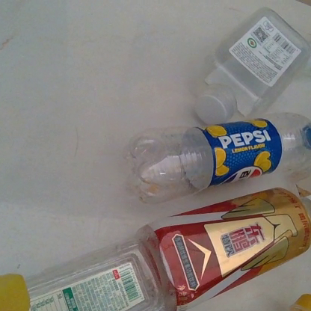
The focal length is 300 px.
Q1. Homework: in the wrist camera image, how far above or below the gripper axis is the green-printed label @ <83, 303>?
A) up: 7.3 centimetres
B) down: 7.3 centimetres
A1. B)

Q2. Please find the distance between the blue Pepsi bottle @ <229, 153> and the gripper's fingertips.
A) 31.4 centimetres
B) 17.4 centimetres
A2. B)

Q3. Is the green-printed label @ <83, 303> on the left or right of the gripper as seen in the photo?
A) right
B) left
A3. B)

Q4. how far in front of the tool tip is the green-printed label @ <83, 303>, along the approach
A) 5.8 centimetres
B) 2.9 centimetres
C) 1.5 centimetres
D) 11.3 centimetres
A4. A)

